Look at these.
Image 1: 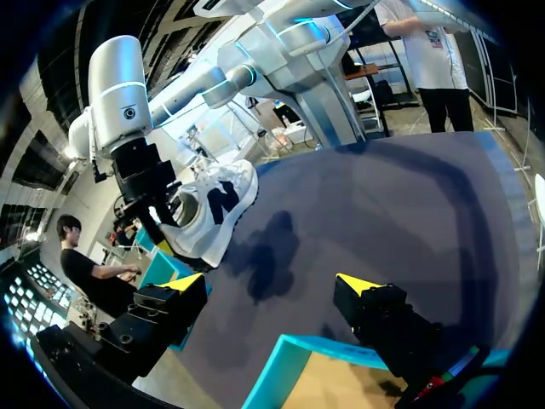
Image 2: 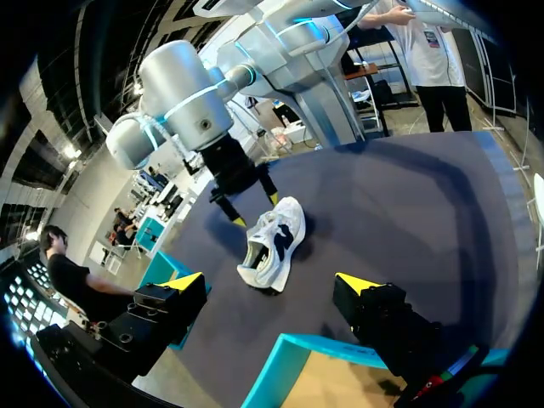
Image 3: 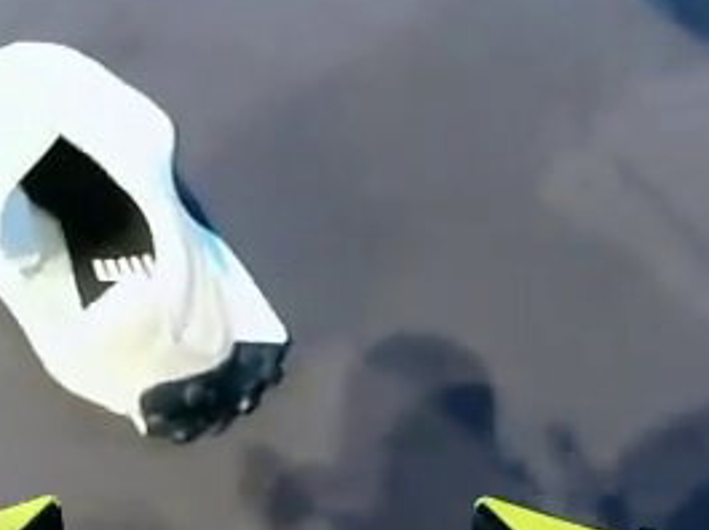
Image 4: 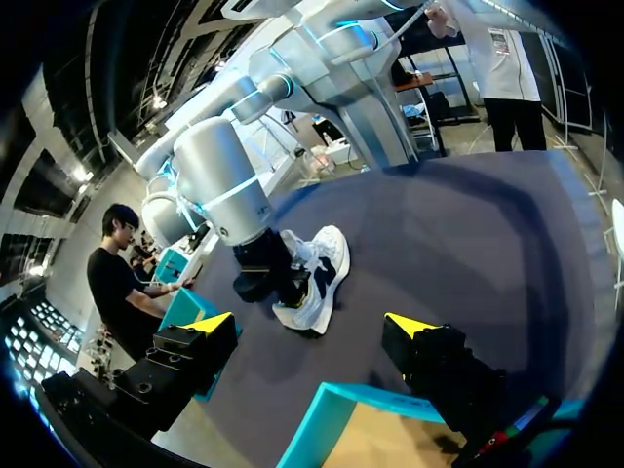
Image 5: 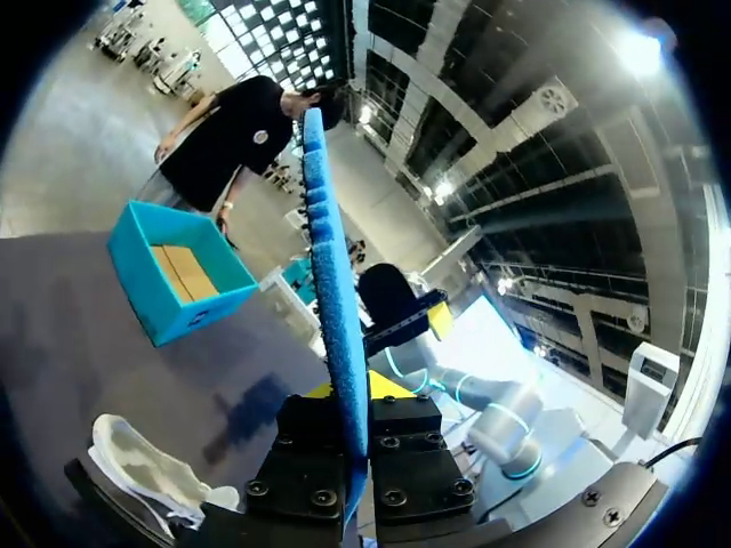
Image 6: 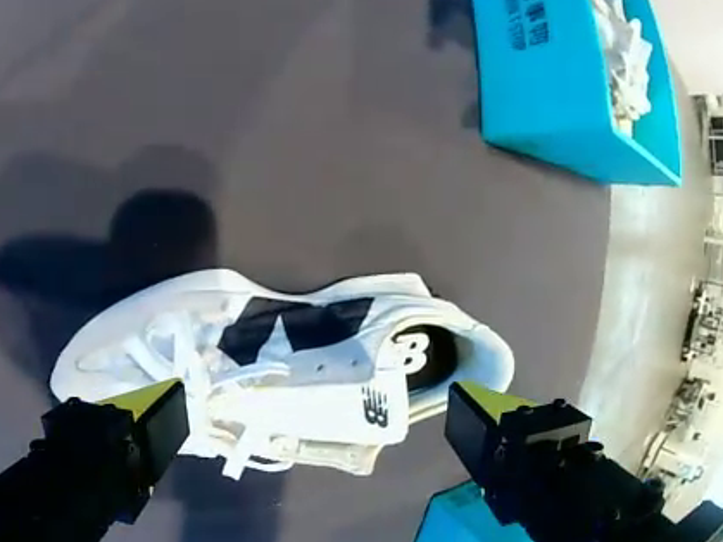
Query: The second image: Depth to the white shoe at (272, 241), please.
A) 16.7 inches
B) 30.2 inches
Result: A) 16.7 inches
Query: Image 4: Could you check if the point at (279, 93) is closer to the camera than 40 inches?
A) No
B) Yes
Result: B) Yes
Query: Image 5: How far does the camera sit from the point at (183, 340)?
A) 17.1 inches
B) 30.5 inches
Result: A) 17.1 inches
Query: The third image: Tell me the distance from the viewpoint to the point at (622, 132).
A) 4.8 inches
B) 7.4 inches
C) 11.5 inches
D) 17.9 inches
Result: C) 11.5 inches
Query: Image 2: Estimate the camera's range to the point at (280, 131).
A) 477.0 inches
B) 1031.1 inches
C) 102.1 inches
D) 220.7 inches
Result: C) 102.1 inches
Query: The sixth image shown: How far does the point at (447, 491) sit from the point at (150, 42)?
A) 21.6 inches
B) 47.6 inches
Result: A) 21.6 inches
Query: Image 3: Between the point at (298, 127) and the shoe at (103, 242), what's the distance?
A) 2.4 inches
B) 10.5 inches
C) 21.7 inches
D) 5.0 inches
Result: D) 5.0 inches
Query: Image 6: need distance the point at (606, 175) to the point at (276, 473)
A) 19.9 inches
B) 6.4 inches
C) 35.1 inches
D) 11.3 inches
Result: A) 19.9 inches
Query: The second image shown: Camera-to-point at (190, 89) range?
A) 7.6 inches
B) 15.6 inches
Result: A) 7.6 inches
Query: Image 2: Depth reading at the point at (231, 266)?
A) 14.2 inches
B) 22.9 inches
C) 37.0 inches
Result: B) 22.9 inches
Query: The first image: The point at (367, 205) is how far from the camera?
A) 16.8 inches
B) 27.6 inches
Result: A) 16.8 inches
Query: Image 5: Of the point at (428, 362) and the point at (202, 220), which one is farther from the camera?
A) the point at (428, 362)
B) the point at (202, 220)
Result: B) the point at (202, 220)
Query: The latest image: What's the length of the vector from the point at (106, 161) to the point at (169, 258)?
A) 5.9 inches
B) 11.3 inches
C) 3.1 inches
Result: C) 3.1 inches
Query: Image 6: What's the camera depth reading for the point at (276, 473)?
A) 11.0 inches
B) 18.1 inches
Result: A) 11.0 inches
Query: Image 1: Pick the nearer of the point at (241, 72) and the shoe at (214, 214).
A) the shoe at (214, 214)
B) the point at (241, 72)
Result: A) the shoe at (214, 214)
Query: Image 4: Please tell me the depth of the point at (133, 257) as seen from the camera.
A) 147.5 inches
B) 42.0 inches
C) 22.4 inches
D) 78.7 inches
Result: A) 147.5 inches
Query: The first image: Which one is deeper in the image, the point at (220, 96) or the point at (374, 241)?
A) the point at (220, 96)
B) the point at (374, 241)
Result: A) the point at (220, 96)
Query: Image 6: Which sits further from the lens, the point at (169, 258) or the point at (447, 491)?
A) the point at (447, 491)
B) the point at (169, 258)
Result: A) the point at (447, 491)
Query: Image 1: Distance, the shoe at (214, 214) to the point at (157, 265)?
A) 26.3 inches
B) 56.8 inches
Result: A) 26.3 inches
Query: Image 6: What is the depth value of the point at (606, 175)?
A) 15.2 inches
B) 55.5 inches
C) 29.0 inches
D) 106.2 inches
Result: A) 15.2 inches
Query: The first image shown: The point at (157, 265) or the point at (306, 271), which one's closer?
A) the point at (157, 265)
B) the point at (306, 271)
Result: B) the point at (306, 271)
